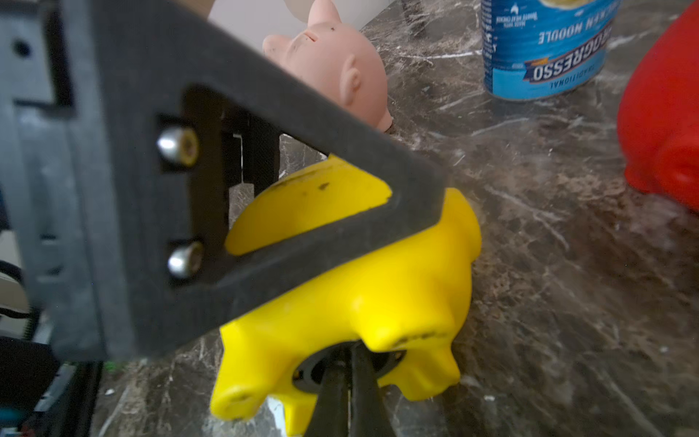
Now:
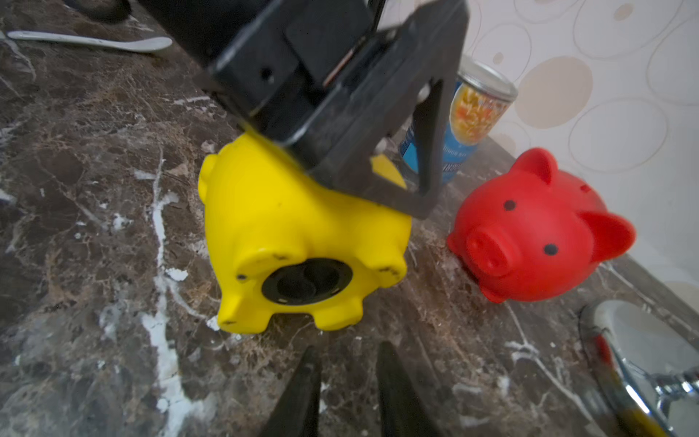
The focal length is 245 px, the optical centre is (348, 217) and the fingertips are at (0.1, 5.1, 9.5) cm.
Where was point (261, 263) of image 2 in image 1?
[231, 409]
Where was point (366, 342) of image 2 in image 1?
[504, 405]
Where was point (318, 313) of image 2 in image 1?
[400, 383]
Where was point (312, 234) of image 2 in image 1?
[279, 338]
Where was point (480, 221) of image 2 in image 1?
[665, 130]
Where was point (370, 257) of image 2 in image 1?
[370, 335]
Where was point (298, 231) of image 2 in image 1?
[257, 345]
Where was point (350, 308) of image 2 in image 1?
[434, 368]
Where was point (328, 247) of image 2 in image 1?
[314, 339]
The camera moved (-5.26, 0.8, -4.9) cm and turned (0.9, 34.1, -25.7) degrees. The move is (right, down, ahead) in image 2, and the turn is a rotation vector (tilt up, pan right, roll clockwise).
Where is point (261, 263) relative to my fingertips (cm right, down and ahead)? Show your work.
Match in image 1: (231, 409)
Lens distortion: small
With the camera's turn undone = (231, 409) rotated by (-0.9, -34.1, 25.7) degrees = (-294, 428)
Disparity in x = -294 - 261 = -555 px
Pixels from centre = -294 - 348 = -642 px
Depth = (focal length * move right - pixels from centre * move ahead) / disparity = (245 * (-5.26) - (-642) * (-4.9)) / (-555) = (-1288.7 - 3145.8) / (-555) = -4434.5 / (-555) = 8.0 cm
Right of the camera = (x - centre x) * depth / focal length = (261 - 348) * 8.0 / 245 = -2.8 cm
Down from the camera = (y - centre y) * depth / focal length = (263 - 217) * 8.0 / 245 = 1.5 cm
From the fingertips = (right, down, depth) - fingertips = (-2.8, 1.5, 8.0) - (0.1, 5.1, 9.5) = (-2.9, -3.6, -1.5) cm
Is that point where the fingertips would close? no
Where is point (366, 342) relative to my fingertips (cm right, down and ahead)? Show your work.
Match in image 1: (504, 405)
Lens distortion: small
With the camera's turn undone = (504, 405) rotated by (-0.9, -34.1, 25.7) degrees = (259, 411)
Disparity in x = 259 - 366 = -107 px
Pixels from centre = 259 - 348 = -89 px
Depth = (focal length * move right - pixels from centre * move ahead) / disparity = (245 * (-5.26) - (-89) * (-4.9)) / (-107) = (-1288.7 - 436.1) / (-107) = -1724.8 / (-107) = 16.1 cm
Right of the camera ≈ 1.2 cm
Down from the camera ≈ 7.8 cm
From the fingertips = (right, down, depth) - fingertips = (1.2, 7.8, 16.1) - (0.1, 5.1, 9.5) = (1.1, 2.7, 6.6) cm
Is that point where the fingertips would close? no
